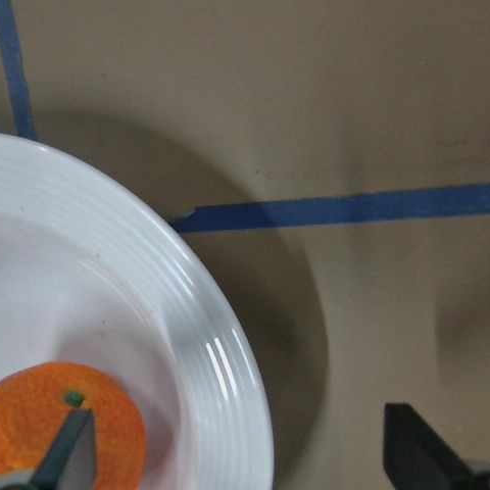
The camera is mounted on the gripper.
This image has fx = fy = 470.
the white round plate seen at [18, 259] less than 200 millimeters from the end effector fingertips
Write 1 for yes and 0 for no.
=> 1
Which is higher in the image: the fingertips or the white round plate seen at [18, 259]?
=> The white round plate seen at [18, 259]
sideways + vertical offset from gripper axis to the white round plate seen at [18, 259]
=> Left: 8.9 centimeters, up: 4.9 centimeters
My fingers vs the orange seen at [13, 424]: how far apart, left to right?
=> Left: 7.9 centimeters
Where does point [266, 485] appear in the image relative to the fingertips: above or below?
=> Below
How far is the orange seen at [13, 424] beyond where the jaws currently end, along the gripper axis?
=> Approximately 0.7 centimeters
